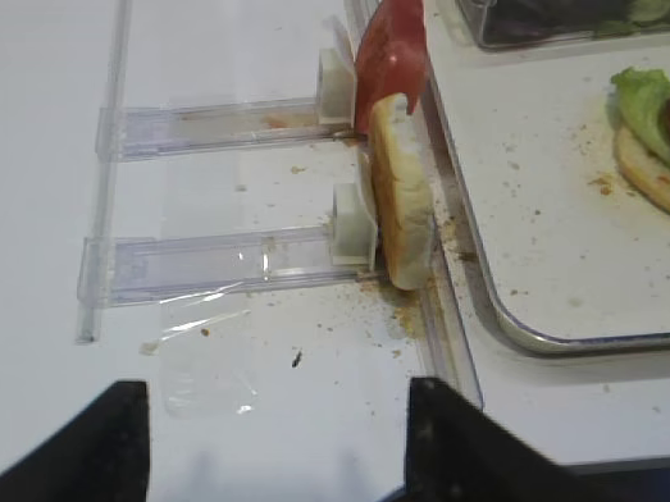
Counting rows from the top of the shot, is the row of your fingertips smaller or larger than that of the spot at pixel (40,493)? smaller
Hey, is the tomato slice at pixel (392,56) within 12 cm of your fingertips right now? no
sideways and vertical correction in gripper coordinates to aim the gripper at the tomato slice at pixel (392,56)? right by 6.3 cm, then up by 5.8 cm
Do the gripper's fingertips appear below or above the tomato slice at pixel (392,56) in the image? below
